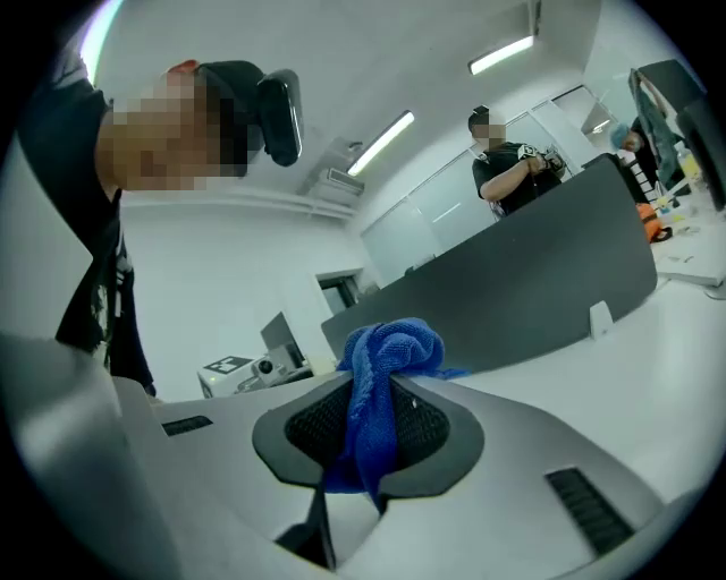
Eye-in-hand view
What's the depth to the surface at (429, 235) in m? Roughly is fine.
2.4
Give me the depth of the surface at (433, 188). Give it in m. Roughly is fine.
2.2
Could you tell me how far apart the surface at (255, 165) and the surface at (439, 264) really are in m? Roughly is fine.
2.8
